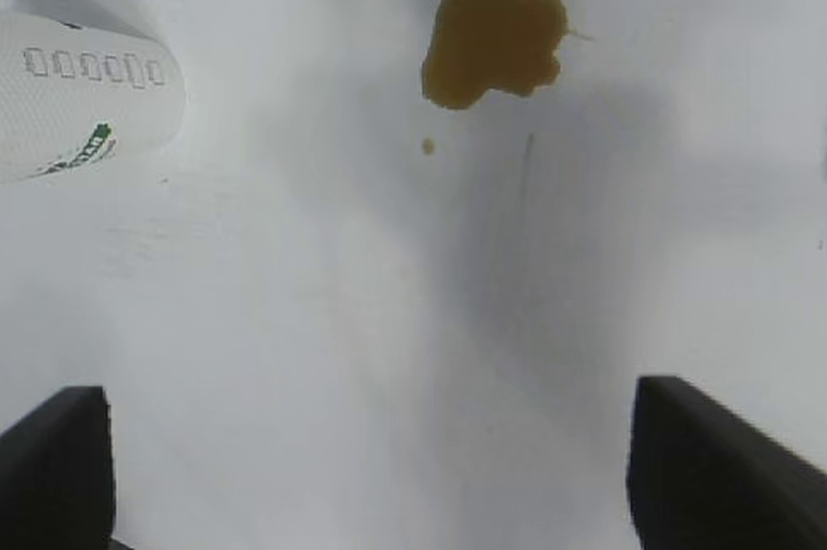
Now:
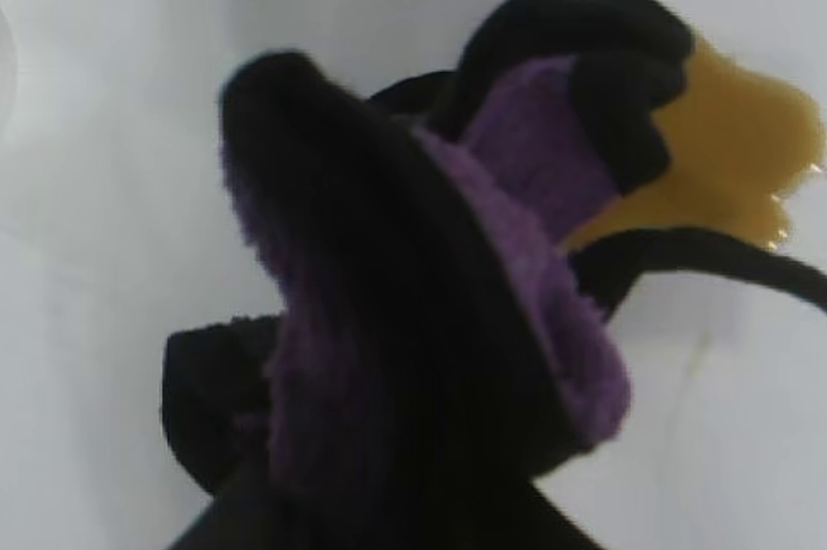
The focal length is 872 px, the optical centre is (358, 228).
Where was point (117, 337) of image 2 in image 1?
[254, 223]
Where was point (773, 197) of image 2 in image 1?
[558, 53]
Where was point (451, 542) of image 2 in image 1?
on the gripper
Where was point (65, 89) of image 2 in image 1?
[209, 90]
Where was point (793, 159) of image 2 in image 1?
[563, 30]
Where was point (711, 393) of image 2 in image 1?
[554, 172]
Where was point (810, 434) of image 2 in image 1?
[607, 181]
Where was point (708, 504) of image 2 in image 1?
[565, 236]
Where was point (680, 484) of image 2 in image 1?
[549, 228]
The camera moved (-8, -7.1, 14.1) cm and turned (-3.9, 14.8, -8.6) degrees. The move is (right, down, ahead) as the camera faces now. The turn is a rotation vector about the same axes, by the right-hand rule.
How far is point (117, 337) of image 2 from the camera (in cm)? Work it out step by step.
Match in image 1: (254, 223)
Lens distortion: small
Without the rotation = (254, 223) rotated by (3.9, -14.8, 8.6) degrees = (20, 127)
Parallax in y = 127 - 337 = -210 px
Pixels from centre = 127 - 228 = -101 px
Depth = (focal length * move down - pixels from centre * move ahead) / parallax = (872 * (-7.1) - (-101) * 14.1) / (-210) = (-6191.2 - (-1424.1)) / (-210) = -4767.1 / (-210) = 22.7 cm
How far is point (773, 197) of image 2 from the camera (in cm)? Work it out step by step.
Match in image 1: (558, 53)
Lens distortion: small
Without the rotation = (558, 53) rotated by (3.9, -14.8, 8.6) degrees = (359, 11)
Parallax in x = 359 - 773 = -414 px
Pixels from centre = 359 - 358 = 1 px
Depth = (focal length * move right - pixels from centre * move ahead) / parallax = (872 * (-8) - 1 * 14.1) / (-414) = (-6976 - 14.1) / (-414) = -6990.1 / (-414) = 16.9 cm
